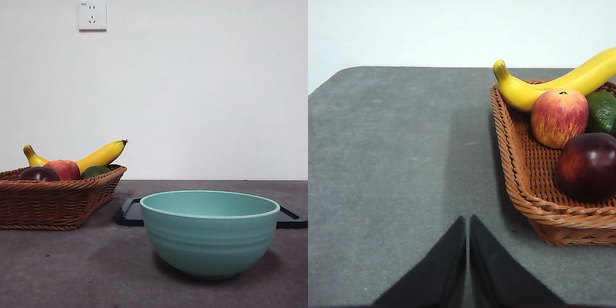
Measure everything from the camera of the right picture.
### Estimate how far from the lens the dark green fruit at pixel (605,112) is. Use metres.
It's roughly 0.360 metres from the lens.

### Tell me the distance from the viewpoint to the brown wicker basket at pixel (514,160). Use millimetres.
258 millimetres or so.

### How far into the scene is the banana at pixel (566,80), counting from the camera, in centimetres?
Depth: 40.0 centimetres.

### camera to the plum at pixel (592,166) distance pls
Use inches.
It's roughly 10.4 inches from the lens.

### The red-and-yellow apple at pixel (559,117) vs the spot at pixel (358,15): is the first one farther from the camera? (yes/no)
no

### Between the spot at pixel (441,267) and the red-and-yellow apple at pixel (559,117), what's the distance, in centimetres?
Somewhere around 29.2 centimetres.

